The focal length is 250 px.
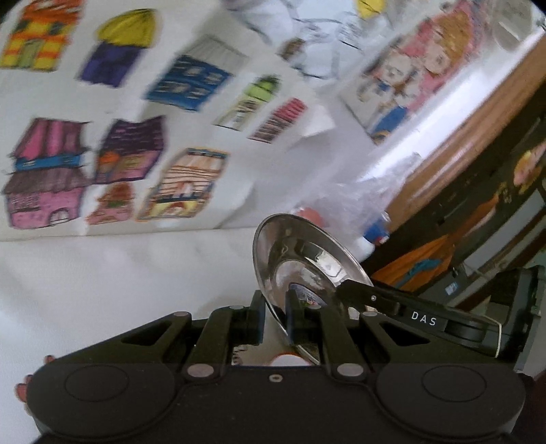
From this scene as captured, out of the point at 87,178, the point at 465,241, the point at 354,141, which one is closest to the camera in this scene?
the point at 87,178

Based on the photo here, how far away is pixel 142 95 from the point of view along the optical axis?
135 mm

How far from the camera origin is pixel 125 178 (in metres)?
0.186

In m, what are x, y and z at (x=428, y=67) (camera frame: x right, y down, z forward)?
(0.245, -0.266, 0.284)

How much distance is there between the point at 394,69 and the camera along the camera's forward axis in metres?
0.257

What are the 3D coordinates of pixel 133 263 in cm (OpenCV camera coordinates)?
(-14.2, 2.8, 22.7)

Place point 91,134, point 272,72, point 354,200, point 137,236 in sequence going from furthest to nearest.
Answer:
1. point 354,200
2. point 137,236
3. point 272,72
4. point 91,134

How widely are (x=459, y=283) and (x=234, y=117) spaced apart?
1.996 meters

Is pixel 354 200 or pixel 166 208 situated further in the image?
pixel 354 200

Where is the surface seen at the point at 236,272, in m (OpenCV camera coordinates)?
(-0.049, 0.048, 0.328)

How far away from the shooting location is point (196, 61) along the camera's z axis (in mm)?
137

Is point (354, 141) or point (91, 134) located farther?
point (354, 141)

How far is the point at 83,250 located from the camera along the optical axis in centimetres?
19.1

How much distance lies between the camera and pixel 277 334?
304mm

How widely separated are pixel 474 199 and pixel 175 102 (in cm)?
96.4

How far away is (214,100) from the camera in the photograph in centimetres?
17.8

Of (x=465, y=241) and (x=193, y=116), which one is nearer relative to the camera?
(x=193, y=116)

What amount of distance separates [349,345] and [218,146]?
212 millimetres

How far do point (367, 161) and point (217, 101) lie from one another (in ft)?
1.288

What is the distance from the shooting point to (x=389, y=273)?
93.3 cm

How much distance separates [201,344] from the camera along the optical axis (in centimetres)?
7.2

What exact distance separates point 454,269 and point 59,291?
1581 millimetres

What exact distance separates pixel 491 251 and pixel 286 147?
242.9 cm
